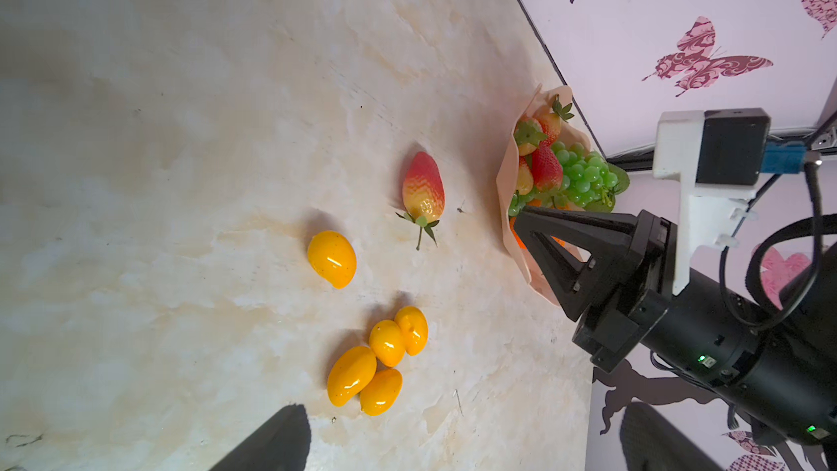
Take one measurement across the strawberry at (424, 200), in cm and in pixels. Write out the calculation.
Actual size ≈ 3.5 cm
Edge pixels: (402, 197), (444, 204)
Apparent size = √((444 - 402)² + (204 - 197)²) = 43 px
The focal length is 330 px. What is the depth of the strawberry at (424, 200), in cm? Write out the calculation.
Depth = focal length × actual size / apparent size = 330 × 3.5 / 43 = 26.9 cm
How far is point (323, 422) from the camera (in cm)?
23.0
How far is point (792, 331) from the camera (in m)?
0.18
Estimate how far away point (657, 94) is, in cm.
67.3
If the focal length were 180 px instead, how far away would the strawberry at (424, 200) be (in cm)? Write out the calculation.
Depth = focal length × actual size / apparent size = 180 × 3.5 / 43 = 14.7 cm
